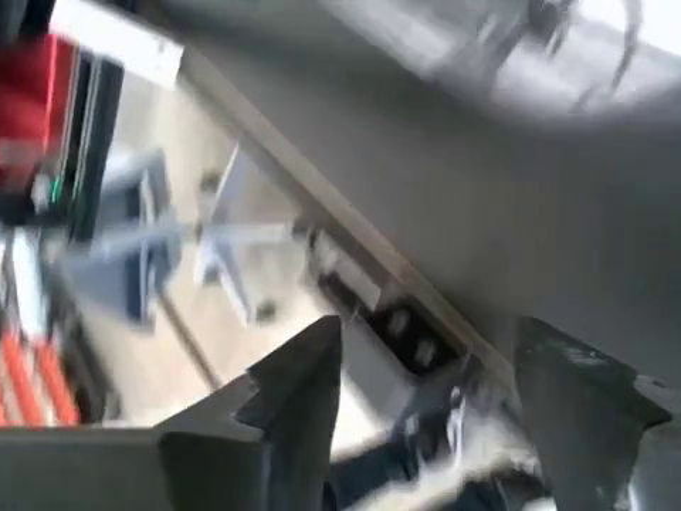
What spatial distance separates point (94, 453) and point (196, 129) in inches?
15.32

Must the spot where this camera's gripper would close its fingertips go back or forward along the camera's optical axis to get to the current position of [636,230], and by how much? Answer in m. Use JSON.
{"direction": "forward", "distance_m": 0.052}

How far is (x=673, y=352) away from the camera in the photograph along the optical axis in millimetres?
154

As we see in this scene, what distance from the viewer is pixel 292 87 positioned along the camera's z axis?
299 mm

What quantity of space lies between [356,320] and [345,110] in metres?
0.127

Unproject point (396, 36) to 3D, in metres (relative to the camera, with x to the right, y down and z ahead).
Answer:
(0.029, -0.113, 0.236)

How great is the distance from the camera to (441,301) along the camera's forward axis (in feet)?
0.742

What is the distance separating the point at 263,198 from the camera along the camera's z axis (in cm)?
33.0

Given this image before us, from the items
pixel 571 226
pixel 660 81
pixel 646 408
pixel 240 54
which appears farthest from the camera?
pixel 240 54

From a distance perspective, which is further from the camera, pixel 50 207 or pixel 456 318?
pixel 50 207

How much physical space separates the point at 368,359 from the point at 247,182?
7.59 inches

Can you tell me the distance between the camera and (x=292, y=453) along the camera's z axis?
68 mm

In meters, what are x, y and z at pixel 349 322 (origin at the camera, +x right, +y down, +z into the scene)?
(0.005, 0.030, 0.206)

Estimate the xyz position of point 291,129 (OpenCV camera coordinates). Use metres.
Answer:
(-0.031, -0.081, 0.303)

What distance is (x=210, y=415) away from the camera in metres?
0.063

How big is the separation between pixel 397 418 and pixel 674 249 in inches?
4.84

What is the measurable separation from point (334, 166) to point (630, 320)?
0.176 meters

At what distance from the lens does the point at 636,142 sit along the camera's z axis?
0.158 m

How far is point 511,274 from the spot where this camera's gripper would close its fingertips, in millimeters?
106

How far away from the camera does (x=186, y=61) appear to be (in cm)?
40.0

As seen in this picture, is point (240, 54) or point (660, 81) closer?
point (660, 81)

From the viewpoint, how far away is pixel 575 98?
0.173m

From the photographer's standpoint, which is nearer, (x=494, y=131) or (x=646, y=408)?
(x=646, y=408)

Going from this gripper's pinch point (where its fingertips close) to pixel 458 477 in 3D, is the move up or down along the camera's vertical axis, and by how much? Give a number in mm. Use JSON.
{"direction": "down", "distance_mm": 92}

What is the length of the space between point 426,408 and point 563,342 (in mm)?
122

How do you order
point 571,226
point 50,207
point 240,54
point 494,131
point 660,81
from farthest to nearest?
point 50,207 > point 240,54 > point 494,131 > point 571,226 > point 660,81

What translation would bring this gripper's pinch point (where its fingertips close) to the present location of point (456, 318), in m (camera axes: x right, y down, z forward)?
(0.036, 0.011, 0.112)
